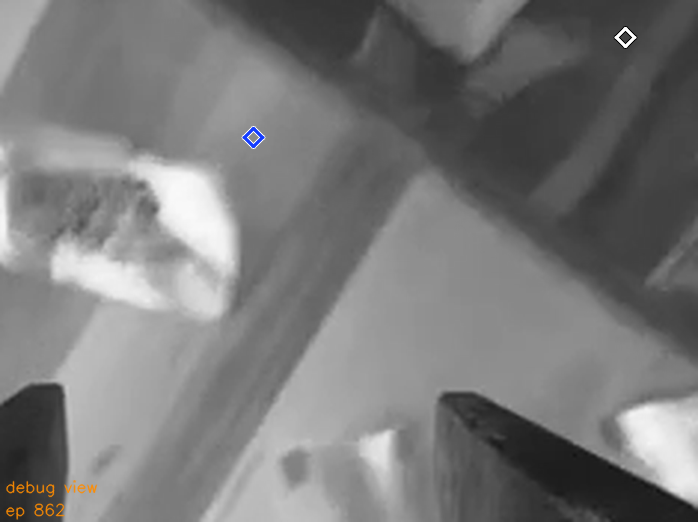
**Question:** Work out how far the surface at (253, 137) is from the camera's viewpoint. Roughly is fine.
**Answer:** ~21 centimetres

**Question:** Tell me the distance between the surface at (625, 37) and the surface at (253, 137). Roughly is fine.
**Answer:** ~8 centimetres

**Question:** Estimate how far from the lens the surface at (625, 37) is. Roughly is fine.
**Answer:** ~21 centimetres

